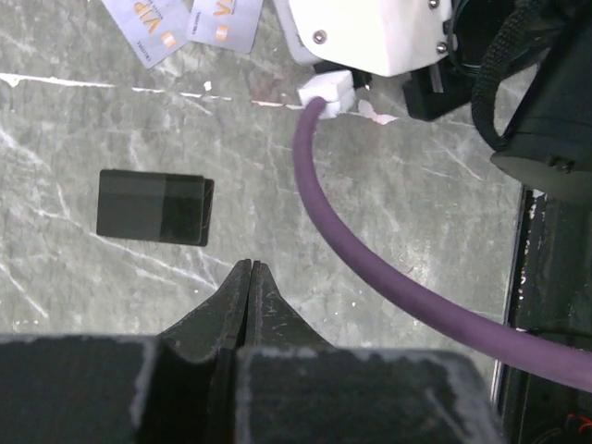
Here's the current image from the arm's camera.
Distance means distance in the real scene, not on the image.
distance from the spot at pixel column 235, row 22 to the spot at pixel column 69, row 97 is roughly 14.8cm
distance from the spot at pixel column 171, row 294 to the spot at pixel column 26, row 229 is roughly 13.2cm
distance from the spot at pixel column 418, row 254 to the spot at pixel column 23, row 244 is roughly 32.2cm
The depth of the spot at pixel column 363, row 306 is 32.1cm.
